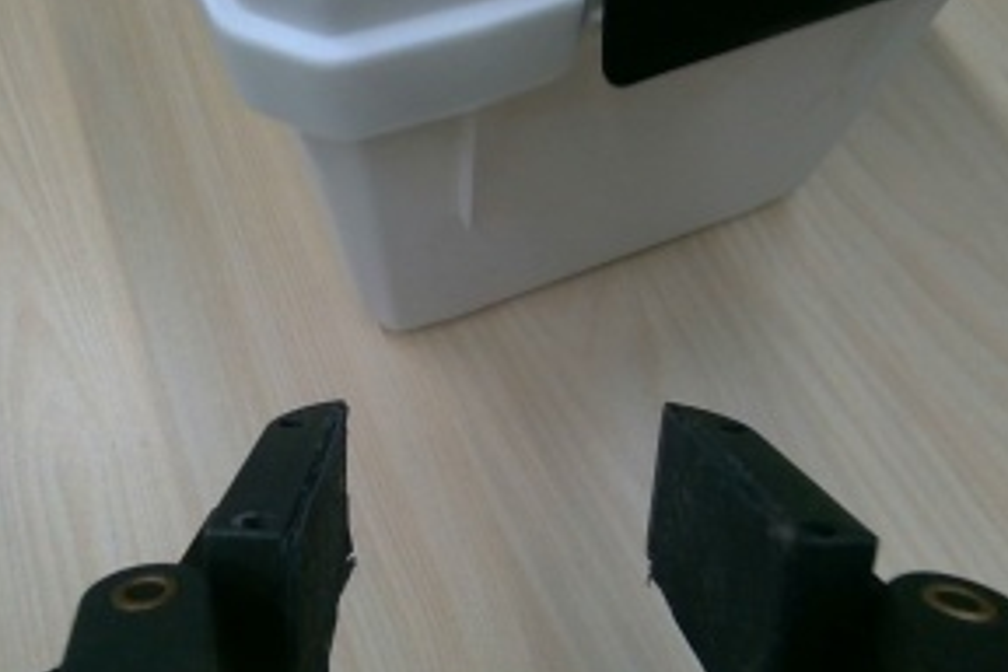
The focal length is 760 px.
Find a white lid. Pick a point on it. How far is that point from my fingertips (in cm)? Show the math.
Where the fingertips would meet: at (486, 446), depth ≈ 11.2 cm
White lid: at (362, 61), depth ≈ 11.8 cm
Forward = object depth − fingertip depth = 11.8 − 11.2 = 0.6 cm
Right of the fingertips ≈ -1.9 cm
Down from the fingertips ≈ -5.9 cm
Distance = √(forward² + right² + down²) = √(0.6² + (-1.9)² + (-5.9)²) = 6.2 cm
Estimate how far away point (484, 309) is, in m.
0.25
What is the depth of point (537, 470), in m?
0.23
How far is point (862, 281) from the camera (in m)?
0.25
